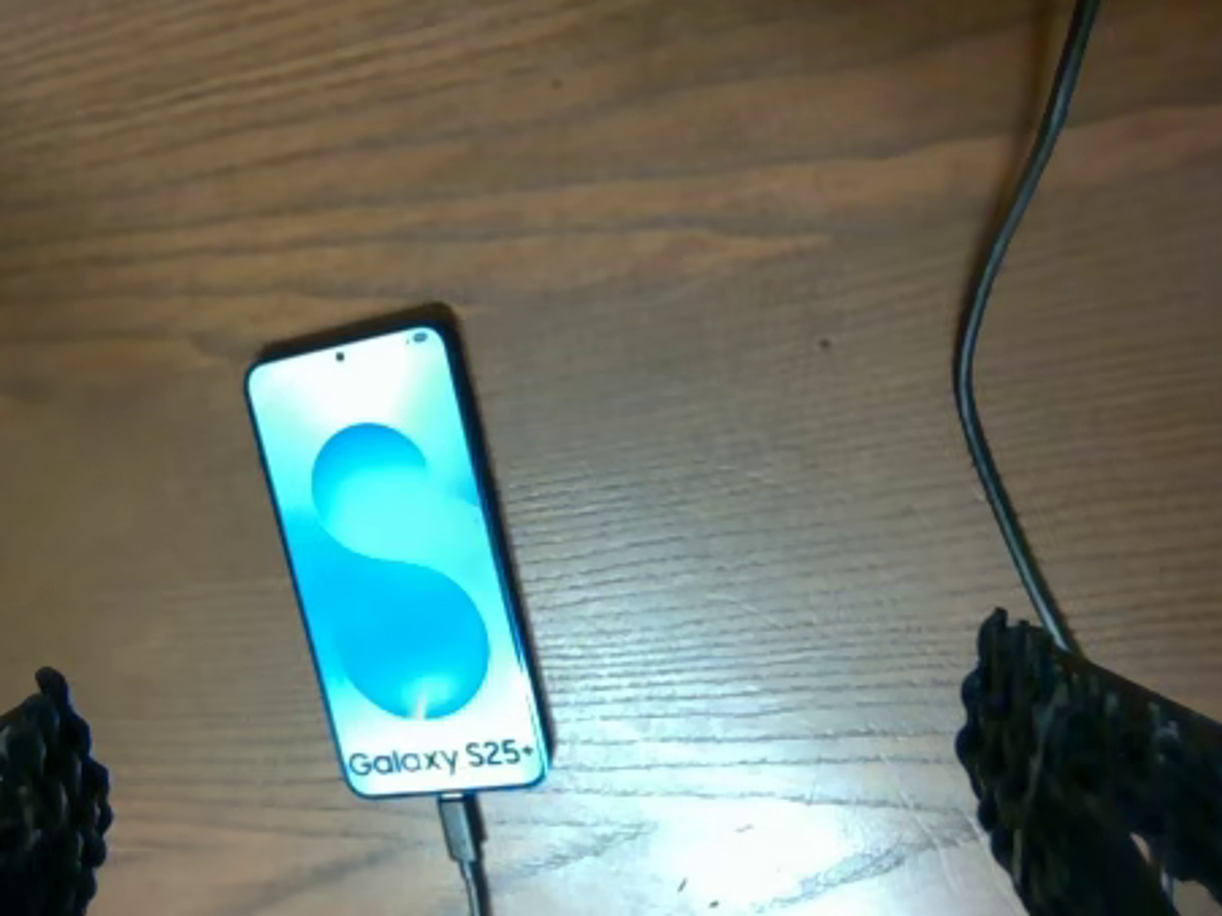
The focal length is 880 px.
What depth would a depth sensor at the camera report for the phone located at 356,391? Reply in plain English. The depth is 28.4 cm.
How long is the phone located at 356,391 from one end to the other? Reply in plain English. Roughly 15.8 cm.
